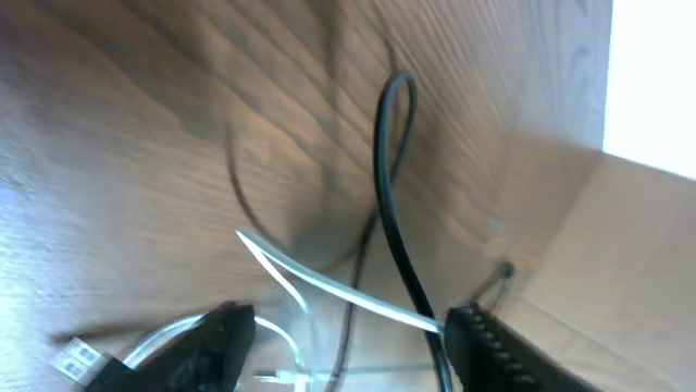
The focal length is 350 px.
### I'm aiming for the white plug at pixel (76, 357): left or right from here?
The answer is left.

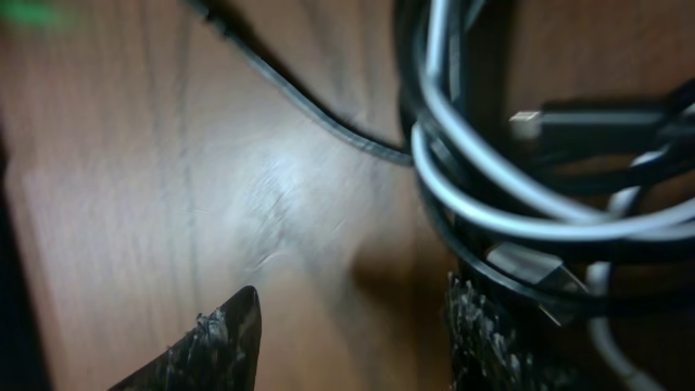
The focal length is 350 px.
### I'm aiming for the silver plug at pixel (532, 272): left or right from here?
The answer is right.

